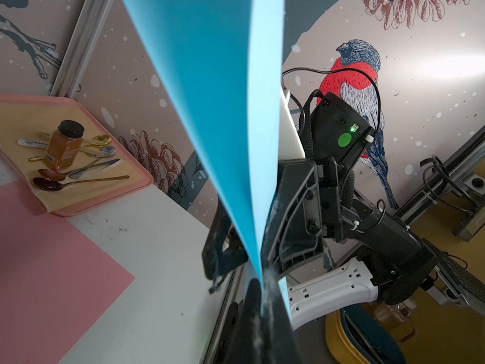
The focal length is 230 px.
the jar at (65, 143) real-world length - 11.3cm
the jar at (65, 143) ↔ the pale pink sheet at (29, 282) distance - 25.9cm
